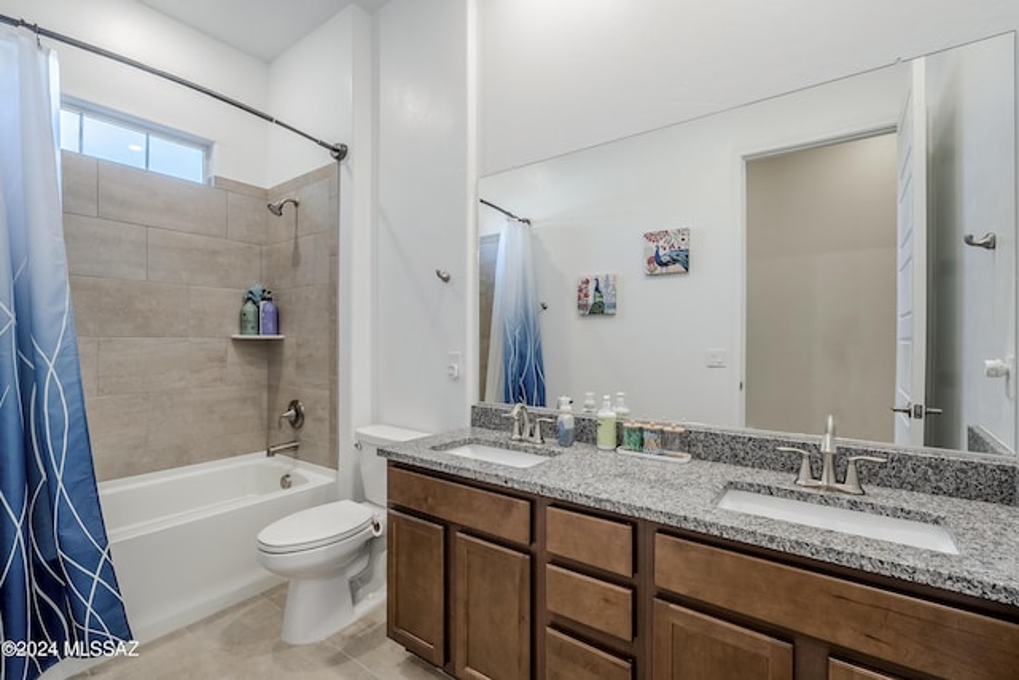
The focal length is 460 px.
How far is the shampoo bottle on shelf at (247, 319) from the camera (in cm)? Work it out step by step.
Edges: (248, 297), (247, 335)
True size ≈ 23.2 cm
Size in pixels = √((248 − 247)² + (335 − 297)²) = 38 px
Depth = focal length × true size ÷ size in pixels = 460 × 23.2 ÷ 38 = 280.8 cm
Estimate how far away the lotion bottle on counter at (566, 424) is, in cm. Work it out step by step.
Edges: (566, 396), (566, 447)
True size ≈ 19.2 cm
Size in pixels = 447 − 396 = 51 px
Depth = focal length × true size ÷ size in pixels = 460 × 19.2 ÷ 51 = 173.2 cm
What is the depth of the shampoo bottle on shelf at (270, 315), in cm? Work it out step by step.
Edges: (268, 290), (269, 335)
True size ≈ 28.0 cm
Size in pixels = √((269 − 268)² + (335 − 290)²) = 45 px
Depth = focal length × true size ÷ size in pixels = 460 × 28.0 ÷ 45 = 286.2 cm
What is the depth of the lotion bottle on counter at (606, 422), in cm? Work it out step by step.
Edges: (606, 394), (606, 450)
True size ≈ 20.2 cm
Size in pixels = 450 − 394 = 56 px
Depth = focal length × true size ÷ size in pixels = 460 × 20.2 ÷ 56 = 165.9 cm
